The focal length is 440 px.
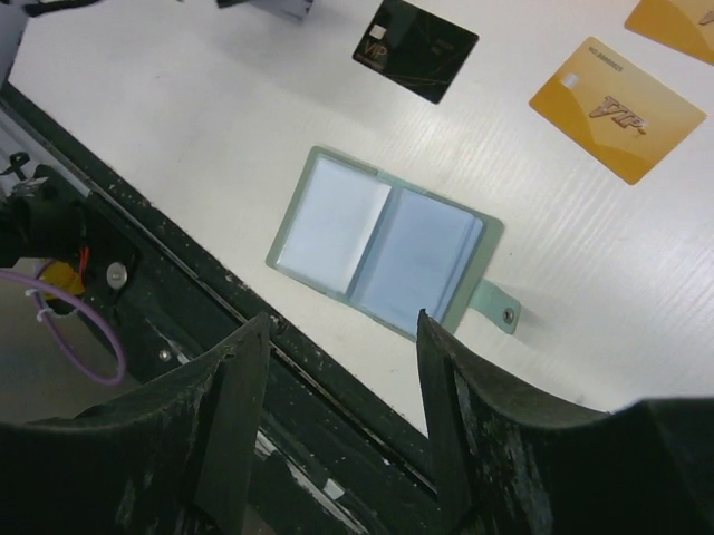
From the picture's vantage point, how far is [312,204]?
34.8cm

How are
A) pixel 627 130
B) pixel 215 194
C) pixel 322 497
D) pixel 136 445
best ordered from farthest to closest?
pixel 215 194 > pixel 322 497 > pixel 627 130 > pixel 136 445

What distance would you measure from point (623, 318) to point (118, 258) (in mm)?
449

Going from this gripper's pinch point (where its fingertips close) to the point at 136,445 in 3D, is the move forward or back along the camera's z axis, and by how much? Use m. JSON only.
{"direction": "back", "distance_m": 0.088}

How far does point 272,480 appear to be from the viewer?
0.374 meters

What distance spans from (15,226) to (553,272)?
1.506ft

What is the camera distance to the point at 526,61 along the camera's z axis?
0.290m

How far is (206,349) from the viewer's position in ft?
1.338

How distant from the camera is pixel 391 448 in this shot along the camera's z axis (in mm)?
335

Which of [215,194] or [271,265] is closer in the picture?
[271,265]

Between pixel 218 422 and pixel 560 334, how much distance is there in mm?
246

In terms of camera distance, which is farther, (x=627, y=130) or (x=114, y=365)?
(x=114, y=365)

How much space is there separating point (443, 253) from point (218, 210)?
216 millimetres

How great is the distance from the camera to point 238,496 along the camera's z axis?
109mm

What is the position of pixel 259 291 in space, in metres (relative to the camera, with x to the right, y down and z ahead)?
(-0.088, 0.019, 0.381)

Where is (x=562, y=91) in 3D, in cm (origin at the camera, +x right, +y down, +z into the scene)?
(13.1, -11.5, 28.0)

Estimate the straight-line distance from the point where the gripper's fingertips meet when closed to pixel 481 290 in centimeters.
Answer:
17.8

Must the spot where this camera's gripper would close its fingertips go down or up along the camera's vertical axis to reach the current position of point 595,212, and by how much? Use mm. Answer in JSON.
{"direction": "up", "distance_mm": 56}

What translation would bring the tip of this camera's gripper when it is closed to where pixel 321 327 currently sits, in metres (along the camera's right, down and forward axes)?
(-0.025, 0.027, 0.206)

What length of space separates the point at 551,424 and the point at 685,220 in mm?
258

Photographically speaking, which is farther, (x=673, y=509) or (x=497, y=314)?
(x=497, y=314)

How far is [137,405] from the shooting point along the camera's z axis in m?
0.079

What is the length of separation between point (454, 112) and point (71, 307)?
0.455 metres

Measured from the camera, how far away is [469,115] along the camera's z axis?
1.002 feet

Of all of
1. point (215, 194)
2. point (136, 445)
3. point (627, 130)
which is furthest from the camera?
point (215, 194)

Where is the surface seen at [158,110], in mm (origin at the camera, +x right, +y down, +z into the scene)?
(-200, -158, 432)

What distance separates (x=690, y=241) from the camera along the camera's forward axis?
0.252 metres
